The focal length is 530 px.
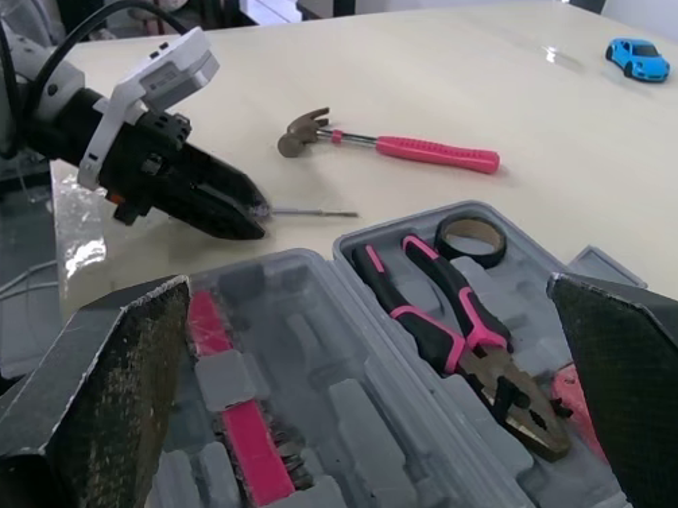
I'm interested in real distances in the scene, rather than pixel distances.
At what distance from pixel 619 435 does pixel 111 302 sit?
0.261 feet

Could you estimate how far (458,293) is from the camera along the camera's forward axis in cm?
28.8

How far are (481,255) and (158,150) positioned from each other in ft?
0.666

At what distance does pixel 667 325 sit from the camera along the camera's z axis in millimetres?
73

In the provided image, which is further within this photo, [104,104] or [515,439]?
[104,104]

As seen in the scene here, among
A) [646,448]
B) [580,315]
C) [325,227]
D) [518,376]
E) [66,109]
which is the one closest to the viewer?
[646,448]

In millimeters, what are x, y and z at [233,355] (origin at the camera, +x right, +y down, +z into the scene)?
(-51, 48, 249)

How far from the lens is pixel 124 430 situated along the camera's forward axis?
0.067 metres

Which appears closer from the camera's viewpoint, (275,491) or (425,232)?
(275,491)

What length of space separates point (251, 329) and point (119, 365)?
21.1 cm

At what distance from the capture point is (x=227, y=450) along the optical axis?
8.52 inches

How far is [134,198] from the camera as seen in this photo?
12.57 inches

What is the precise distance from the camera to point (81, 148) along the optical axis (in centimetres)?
31.1

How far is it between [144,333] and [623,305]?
2.86 inches

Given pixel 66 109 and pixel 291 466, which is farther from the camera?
pixel 66 109

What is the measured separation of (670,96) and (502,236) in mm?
414

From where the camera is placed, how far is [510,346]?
26.8 centimetres

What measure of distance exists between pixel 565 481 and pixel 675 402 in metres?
0.180

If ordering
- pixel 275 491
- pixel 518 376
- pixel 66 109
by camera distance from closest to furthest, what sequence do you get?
pixel 275 491
pixel 518 376
pixel 66 109

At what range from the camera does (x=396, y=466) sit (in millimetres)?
214

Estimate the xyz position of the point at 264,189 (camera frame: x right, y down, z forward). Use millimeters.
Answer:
(-58, -50, 405)

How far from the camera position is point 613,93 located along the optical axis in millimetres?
600

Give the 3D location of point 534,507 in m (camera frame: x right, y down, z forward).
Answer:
(0.075, 0.097, 0.201)
